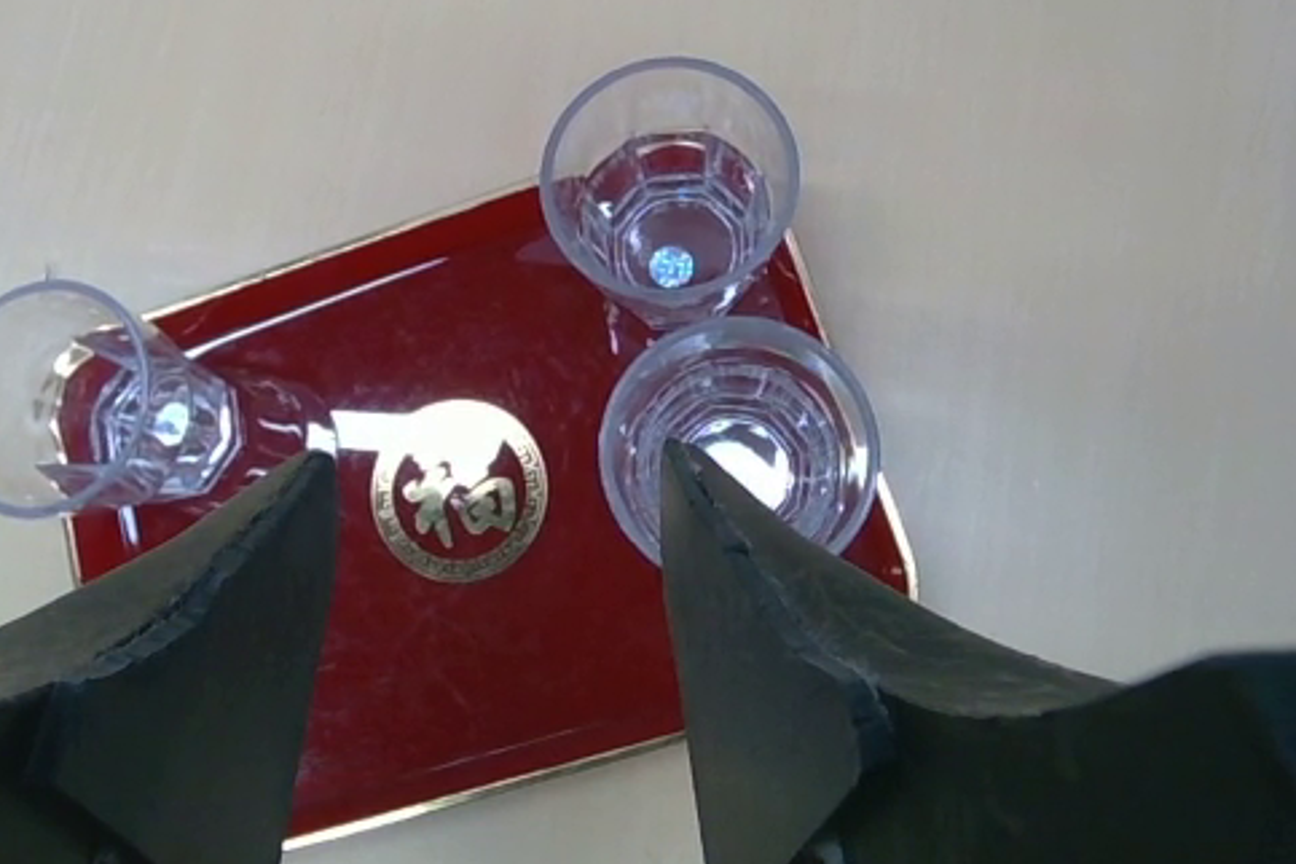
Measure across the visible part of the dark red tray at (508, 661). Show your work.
Actual span ~ 16.9 cm
Edge pixels: (373, 238), (522, 779)
Apparent span = sqrt((522 - 373)**2 + (779 - 238)**2) = 561 px
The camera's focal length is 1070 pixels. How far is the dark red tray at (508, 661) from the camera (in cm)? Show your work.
Depth = focal length * actual span / apparent span = 1070 * 16.9 / 561 = 32.2 cm
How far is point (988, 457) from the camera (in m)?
0.303
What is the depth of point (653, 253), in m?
0.324
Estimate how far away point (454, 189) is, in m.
0.350
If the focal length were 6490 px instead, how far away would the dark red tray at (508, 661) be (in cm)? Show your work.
Depth = focal length * actual span / apparent span = 6490 * 16.9 / 561 = 195.5 cm
